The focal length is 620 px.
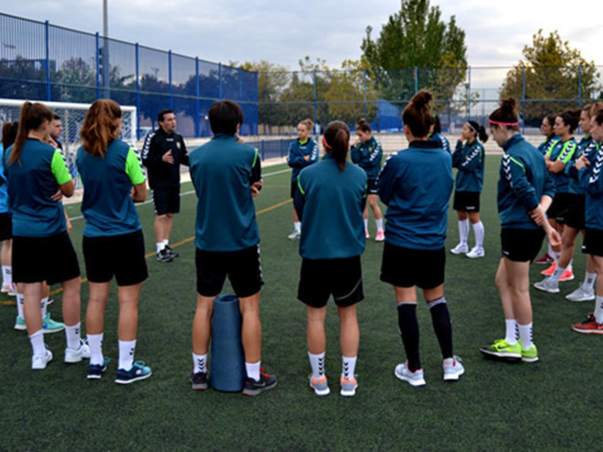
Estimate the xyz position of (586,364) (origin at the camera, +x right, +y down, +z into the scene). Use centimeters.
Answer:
(219, 106, 470)

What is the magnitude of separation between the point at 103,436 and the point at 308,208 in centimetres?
184

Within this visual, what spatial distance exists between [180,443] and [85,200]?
1.78 m

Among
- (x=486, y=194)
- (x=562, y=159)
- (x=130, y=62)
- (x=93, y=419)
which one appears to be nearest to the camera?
(x=93, y=419)

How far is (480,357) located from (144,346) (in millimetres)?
2764

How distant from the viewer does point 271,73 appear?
38.2 m

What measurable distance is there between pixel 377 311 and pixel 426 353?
1199 millimetres

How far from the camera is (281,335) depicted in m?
5.47

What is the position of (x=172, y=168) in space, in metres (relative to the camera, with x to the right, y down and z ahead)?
(-1.80, -0.80, 8.69)

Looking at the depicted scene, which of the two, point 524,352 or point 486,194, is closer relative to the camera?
point 524,352

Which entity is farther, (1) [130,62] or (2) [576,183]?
(1) [130,62]

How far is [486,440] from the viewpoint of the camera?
3549 millimetres

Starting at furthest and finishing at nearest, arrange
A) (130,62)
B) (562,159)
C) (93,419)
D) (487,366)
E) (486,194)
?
(130,62), (486,194), (562,159), (487,366), (93,419)

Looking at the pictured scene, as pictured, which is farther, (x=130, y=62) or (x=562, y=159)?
(x=130, y=62)

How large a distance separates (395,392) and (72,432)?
2.08 m

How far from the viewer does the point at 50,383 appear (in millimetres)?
4491

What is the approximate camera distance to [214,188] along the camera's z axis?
13.1 ft

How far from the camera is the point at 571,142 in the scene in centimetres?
669

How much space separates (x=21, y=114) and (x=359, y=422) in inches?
122

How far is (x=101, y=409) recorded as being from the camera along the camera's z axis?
406 centimetres

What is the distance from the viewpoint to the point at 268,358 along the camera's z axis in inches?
194

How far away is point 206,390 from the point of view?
434 centimetres

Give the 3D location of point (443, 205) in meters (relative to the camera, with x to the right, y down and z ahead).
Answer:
(0.96, -0.14, 4.16)
